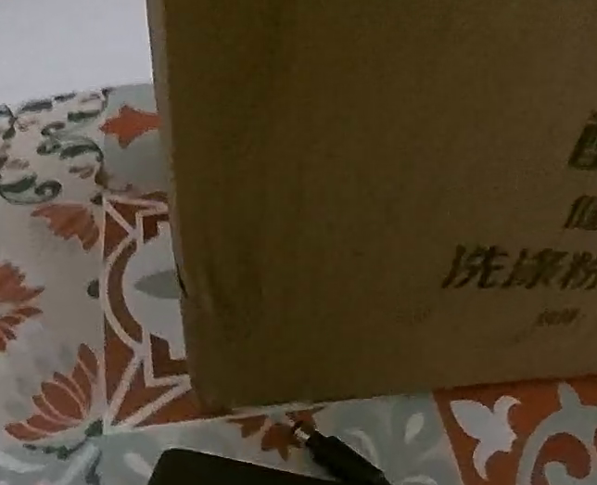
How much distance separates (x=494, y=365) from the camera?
5.76 inches

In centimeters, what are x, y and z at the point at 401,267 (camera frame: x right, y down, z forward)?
(2.0, 0.4, 11.1)

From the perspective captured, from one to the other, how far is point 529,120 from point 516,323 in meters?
0.06

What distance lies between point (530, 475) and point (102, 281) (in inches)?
5.58

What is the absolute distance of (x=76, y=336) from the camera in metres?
0.16

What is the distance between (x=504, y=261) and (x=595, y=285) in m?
0.03

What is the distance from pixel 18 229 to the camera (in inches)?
7.51

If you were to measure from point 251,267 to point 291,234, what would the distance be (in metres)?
0.01

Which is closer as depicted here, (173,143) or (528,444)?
(173,143)

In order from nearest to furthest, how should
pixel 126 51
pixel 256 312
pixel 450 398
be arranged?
pixel 256 312 < pixel 450 398 < pixel 126 51

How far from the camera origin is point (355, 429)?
0.474 ft

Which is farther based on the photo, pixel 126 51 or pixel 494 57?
pixel 126 51

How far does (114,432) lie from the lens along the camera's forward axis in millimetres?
137

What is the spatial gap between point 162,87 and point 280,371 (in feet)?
0.25

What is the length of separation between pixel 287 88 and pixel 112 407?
0.10 meters

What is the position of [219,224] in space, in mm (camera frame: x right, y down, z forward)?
(-13, -3, 96)

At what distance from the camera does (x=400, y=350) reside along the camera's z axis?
0.13 meters

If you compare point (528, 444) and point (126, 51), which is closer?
point (528, 444)

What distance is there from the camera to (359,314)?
12.0 cm

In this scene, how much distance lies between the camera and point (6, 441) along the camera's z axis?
0.430ft

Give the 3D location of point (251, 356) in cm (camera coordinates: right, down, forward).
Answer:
(-1.0, 2.5, 12.5)

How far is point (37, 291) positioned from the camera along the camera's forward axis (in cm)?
17.0

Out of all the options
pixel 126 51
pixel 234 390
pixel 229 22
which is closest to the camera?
pixel 229 22
